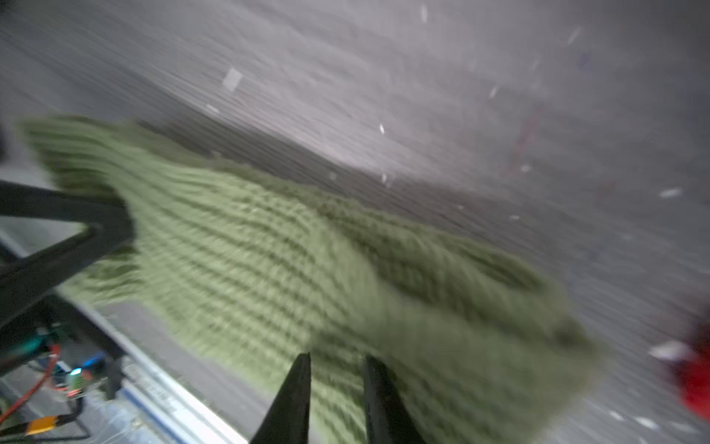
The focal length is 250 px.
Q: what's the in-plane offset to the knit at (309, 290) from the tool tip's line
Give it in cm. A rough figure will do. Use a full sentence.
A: Centering the claw on the knit at (309, 290) means moving it 2 cm left and 2 cm up.
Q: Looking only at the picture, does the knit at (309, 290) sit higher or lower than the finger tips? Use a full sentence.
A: The knit at (309, 290) is higher in the picture.
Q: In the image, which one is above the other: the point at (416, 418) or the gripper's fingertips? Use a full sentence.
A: The gripper's fingertips appear above the point at (416, 418) in the image.
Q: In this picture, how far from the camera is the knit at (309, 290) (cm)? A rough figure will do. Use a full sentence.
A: From where the picture was taken, the knit at (309, 290) is about 10 cm away.
